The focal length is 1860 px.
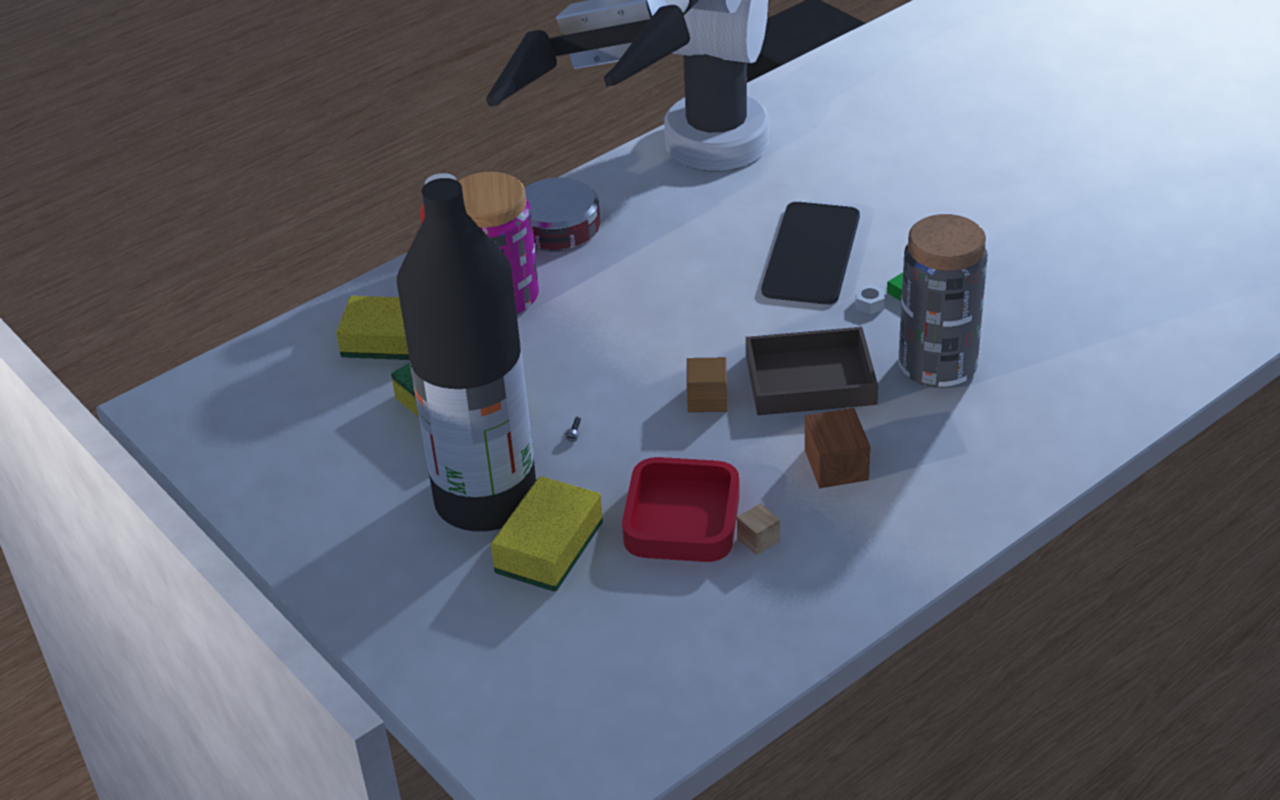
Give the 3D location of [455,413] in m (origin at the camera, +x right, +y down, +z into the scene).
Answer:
(-0.144, 0.011, 1.454)

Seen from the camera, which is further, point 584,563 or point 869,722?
point 869,722

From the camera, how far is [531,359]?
1.704 m

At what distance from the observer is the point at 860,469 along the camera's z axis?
1552 mm

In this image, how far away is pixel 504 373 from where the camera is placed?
1446 mm

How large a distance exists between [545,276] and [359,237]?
151.1cm

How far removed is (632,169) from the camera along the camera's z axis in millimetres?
1930

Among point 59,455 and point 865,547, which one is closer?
point 59,455

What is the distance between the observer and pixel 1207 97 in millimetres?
1979

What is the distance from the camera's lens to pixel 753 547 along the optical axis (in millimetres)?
1501

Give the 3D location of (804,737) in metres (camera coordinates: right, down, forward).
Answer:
(0.210, 0.430, 2.373)

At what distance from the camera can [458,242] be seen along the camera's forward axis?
137.6 centimetres

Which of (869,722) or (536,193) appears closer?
(536,193)

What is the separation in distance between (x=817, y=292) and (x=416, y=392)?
44.8 cm

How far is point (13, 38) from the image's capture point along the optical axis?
12.595ft

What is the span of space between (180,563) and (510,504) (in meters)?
0.391

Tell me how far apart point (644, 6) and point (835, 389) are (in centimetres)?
37.2
